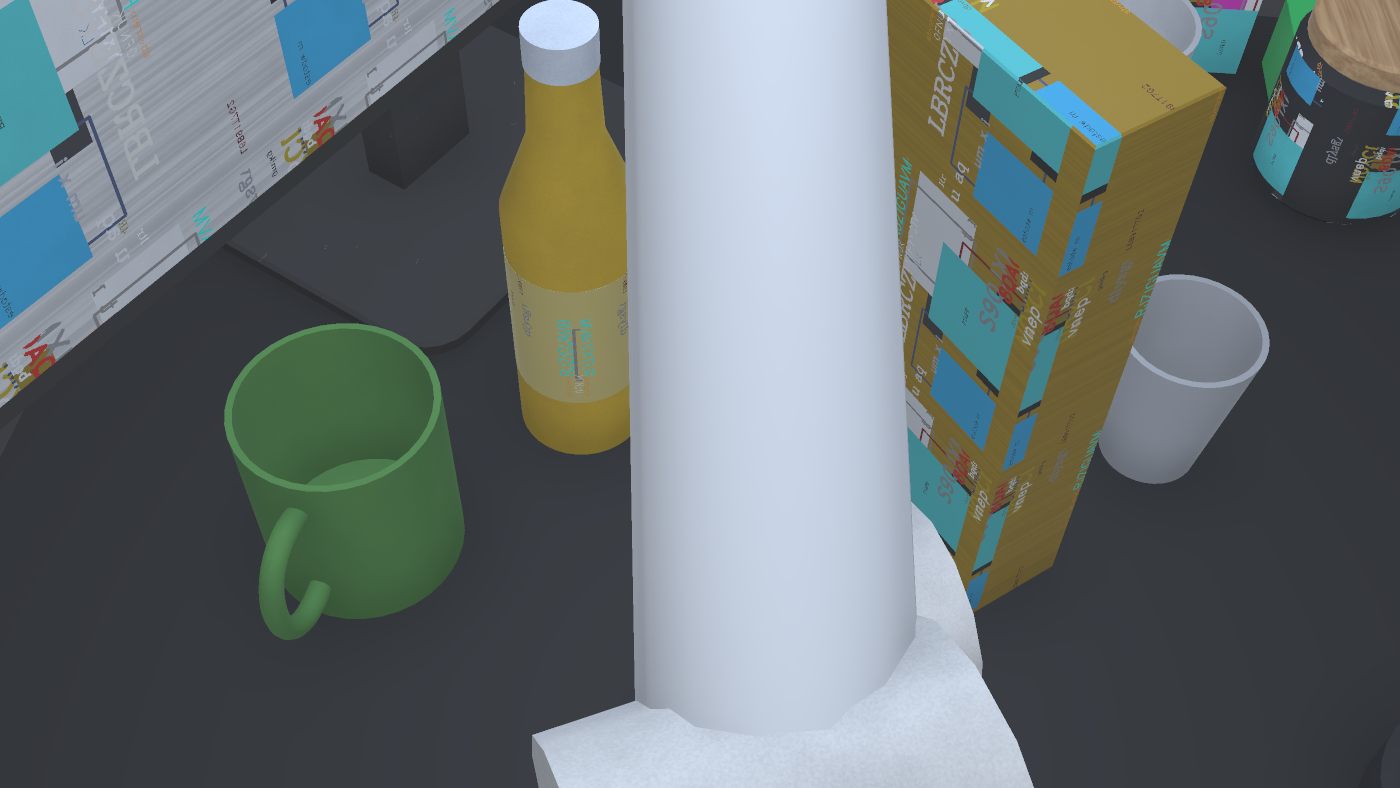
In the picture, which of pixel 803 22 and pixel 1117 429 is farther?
pixel 1117 429

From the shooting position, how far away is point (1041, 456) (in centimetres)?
61.5

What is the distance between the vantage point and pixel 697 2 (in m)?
0.35

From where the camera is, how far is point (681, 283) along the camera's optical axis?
33.8 cm

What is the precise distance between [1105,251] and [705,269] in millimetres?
232

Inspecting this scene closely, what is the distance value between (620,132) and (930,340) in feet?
1.06

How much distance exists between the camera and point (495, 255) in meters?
0.81

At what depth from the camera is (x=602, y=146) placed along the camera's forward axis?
2.045 ft

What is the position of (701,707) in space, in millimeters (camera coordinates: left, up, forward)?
(0, -64, 321)

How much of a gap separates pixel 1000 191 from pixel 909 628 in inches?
9.05

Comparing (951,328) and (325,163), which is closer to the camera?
(951,328)

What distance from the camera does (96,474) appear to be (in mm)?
734

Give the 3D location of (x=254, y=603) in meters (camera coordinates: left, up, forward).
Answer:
(0.197, -0.093, 0.692)

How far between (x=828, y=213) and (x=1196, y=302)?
1.405 feet

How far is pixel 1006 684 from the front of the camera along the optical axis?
67.4 cm

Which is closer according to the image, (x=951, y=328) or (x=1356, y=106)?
(x=951, y=328)

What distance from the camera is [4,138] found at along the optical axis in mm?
583
